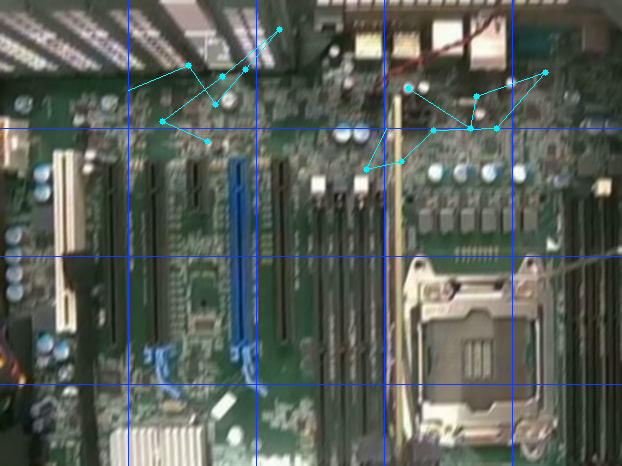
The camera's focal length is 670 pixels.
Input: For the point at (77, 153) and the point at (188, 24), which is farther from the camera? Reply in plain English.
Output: The point at (77, 153) is further away.
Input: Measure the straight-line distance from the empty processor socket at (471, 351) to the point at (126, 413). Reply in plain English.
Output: Approximately 17.5 cm.
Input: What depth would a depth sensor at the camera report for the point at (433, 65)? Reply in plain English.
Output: Looks like 32.2 cm.
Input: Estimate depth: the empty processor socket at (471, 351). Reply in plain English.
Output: Roughly 32.8 cm from the viewpoint.
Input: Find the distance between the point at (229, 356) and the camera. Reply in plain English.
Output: Maybe 32.4 cm.
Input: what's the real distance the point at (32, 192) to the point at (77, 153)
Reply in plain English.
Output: It comes to 3.0 cm.
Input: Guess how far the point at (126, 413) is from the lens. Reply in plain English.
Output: About 33.8 cm.
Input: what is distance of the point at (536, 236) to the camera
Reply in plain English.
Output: Its depth is about 32.9 cm.
